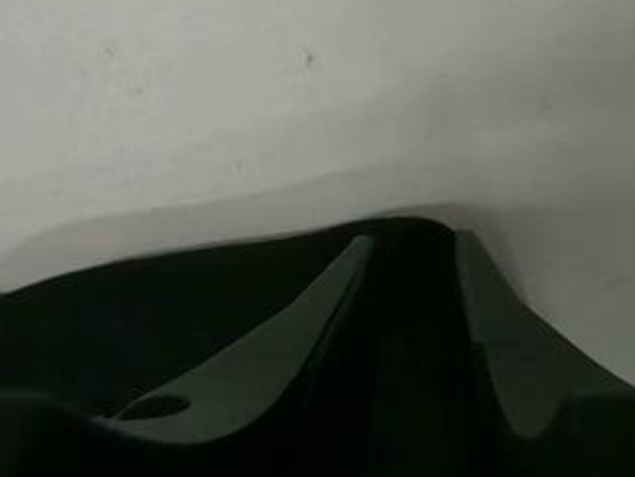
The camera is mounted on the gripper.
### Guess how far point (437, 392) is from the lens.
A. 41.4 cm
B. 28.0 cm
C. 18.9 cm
C.

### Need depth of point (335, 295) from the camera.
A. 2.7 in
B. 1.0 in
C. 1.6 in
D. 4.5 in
D.

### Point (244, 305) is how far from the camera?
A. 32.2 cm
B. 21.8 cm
B.

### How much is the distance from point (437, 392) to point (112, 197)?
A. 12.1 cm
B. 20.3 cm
A.

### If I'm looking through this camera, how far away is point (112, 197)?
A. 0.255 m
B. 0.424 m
A.

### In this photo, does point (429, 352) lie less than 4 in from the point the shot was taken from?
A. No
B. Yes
A.

